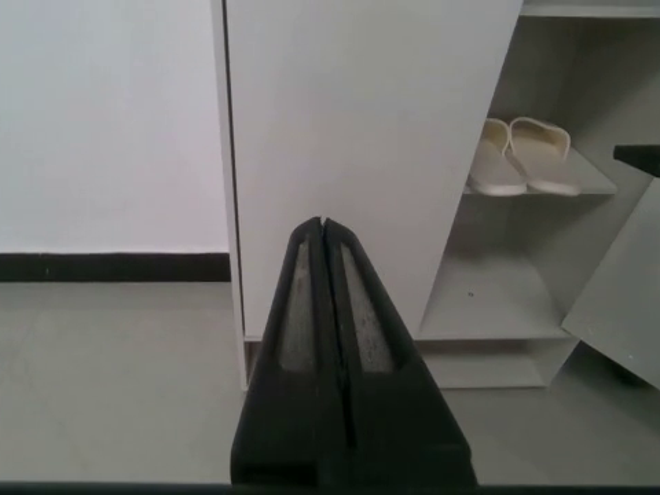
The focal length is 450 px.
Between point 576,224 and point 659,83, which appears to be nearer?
point 659,83

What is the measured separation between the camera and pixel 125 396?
0.540 metres

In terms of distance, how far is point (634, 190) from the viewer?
18.23 inches

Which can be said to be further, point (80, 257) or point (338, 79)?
point (80, 257)

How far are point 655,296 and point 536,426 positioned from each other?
224 mm

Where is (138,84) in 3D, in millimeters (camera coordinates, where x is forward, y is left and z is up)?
(504, 226, 192)

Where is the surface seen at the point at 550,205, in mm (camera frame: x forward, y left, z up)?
(589, -276, 53)

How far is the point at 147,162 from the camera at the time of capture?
561 millimetres

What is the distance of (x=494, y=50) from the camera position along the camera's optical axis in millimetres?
320

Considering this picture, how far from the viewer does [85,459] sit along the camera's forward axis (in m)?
0.481

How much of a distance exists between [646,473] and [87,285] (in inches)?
30.97

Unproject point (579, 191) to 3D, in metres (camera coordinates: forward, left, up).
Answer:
(0.473, -0.250, 0.056)

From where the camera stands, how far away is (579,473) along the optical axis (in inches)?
21.67

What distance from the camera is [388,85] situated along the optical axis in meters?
0.327

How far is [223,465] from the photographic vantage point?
0.496 m

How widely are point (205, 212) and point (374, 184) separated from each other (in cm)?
31.9

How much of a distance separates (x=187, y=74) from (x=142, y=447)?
0.441 m

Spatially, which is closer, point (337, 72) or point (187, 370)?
point (337, 72)

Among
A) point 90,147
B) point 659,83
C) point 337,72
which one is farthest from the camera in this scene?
point 90,147

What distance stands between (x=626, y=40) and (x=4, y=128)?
70.5cm

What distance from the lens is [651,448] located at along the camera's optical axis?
0.584 metres

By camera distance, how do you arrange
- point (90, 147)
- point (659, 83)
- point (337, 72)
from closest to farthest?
point (337, 72)
point (659, 83)
point (90, 147)

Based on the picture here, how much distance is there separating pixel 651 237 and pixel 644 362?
0.146 m
